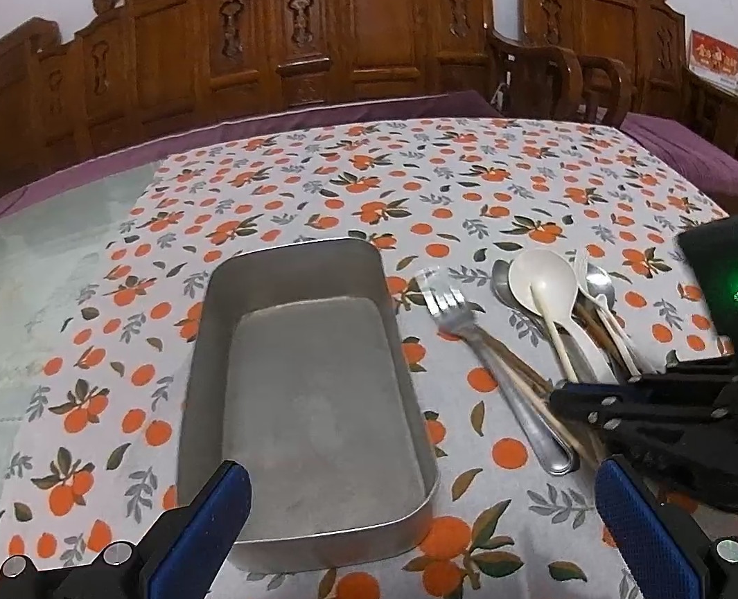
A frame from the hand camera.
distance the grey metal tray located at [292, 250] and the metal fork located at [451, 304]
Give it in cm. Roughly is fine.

about 13 cm

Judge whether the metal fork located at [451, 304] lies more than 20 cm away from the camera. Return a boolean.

true

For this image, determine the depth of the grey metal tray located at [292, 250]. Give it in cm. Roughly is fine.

about 31 cm

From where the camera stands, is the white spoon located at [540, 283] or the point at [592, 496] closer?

the point at [592, 496]

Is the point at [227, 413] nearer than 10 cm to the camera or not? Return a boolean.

false

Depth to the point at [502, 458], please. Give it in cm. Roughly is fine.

about 22 cm

